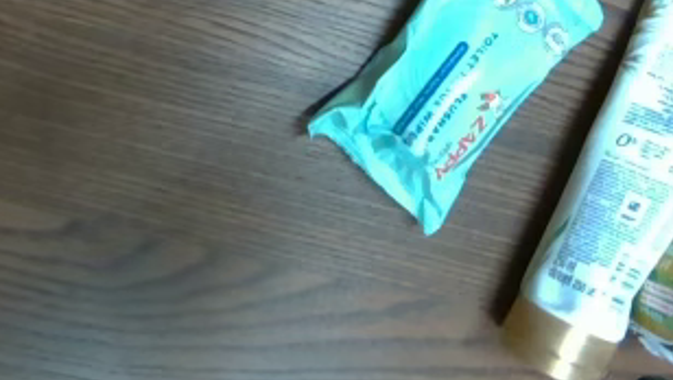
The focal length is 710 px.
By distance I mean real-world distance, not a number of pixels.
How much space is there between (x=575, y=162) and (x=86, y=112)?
0.783 ft

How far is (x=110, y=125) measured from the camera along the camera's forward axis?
12.95 inches

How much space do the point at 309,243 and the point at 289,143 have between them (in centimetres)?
5.1

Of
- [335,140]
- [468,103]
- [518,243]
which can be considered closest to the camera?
[468,103]

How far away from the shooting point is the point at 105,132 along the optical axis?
329 millimetres

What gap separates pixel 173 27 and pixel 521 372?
247 mm

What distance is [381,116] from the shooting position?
317mm

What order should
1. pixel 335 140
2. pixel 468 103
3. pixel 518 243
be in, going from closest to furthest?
pixel 468 103, pixel 335 140, pixel 518 243

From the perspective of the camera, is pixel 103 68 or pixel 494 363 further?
pixel 494 363

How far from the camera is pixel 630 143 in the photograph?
0.332 m

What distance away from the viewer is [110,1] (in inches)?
12.53

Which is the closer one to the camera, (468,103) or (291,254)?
(468,103)

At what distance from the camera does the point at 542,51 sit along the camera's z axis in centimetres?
32.2

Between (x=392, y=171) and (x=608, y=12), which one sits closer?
(x=392, y=171)

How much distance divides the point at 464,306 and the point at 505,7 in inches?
5.84

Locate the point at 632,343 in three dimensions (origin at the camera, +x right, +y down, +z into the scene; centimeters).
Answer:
(14.9, 7.8, 38.9)

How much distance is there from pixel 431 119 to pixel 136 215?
0.481 feet

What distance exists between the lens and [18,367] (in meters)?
0.345

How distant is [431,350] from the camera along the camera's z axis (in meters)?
0.373

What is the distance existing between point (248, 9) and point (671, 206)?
0.205m

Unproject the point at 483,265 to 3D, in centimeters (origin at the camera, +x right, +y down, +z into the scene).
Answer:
(7.2, 3.7, 36.9)

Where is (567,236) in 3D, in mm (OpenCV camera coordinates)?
(101, 21, 336)

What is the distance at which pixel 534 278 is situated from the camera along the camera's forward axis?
34.1 centimetres
